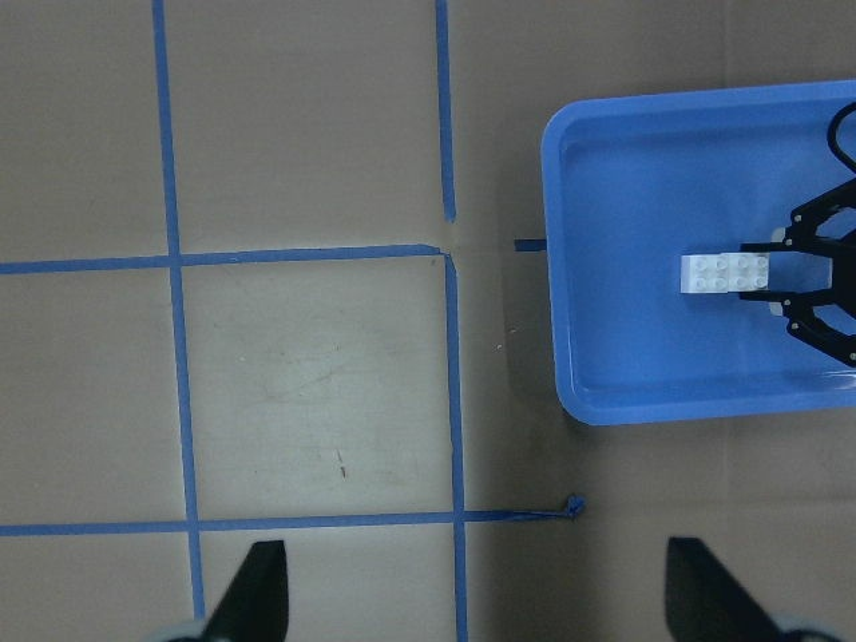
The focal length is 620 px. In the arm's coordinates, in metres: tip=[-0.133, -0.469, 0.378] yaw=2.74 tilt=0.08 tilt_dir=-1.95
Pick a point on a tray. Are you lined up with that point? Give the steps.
Tray: pixel (656, 179)
Where the gripper would land: (450, 375)
Error right in the image ≈ 0.179 m
Error up in the image ≈ 0.166 m
Image right, in the arm's axes = (cos(yaw), sin(yaw)) = (cos(2.74), sin(2.74)) = (-0.920, 0.391)
Image up, in the arm's axes = (-sin(yaw), cos(yaw)) = (-0.391, -0.920)
Move = error right × image right + error up × image up = 0.179 × (-0.920, 0.391) + 0.166 × (-0.391, -0.920) = (-0.230, -0.083) m
New position = tip + move = (-0.133, -0.469) + (-0.230, -0.083) = (-0.363, -0.552) m
Length of the move = √((-0.230)² + (-0.083)²) = 0.245 m
Lined up (within 0.02 m)? 0.245 ≥ 0.02, so no
